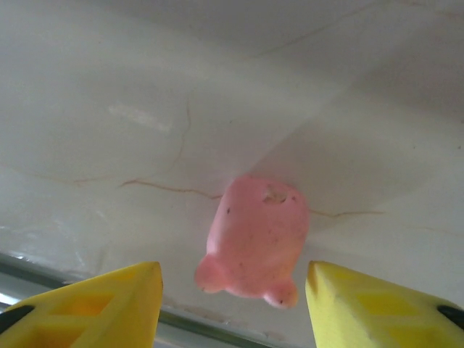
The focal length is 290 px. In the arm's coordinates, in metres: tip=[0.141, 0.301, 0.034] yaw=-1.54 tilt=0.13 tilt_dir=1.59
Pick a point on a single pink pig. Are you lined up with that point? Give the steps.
Single pink pig: pixel (254, 246)
Spot straight below the gripper: (234, 275)
Gap right in the picture ≈ 0.005 m
Gap up in the picture ≈ 0.014 m
Picture right, in the arm's axes = (cos(yaw), sin(yaw)) = (cos(-1.54), sin(-1.54)) = (0.031, -1.000)
Picture up, in the arm's axes = (-sin(yaw), cos(yaw)) = (1.000, 0.031)
Move = gap right * picture right + gap up * picture up = 0.005 * (0.031, -1.000) + 0.014 * (1.000, 0.031) = (0.014, -0.005) m
Target = tip + move = (0.141, 0.301) + (0.014, -0.005) = (0.155, 0.296) m
Distance to move = sqrt(0.014^2 + (-0.005)^2) = 0.015 m
Lined up (within 0.02 m)? 0.015 < 0.02, so yes
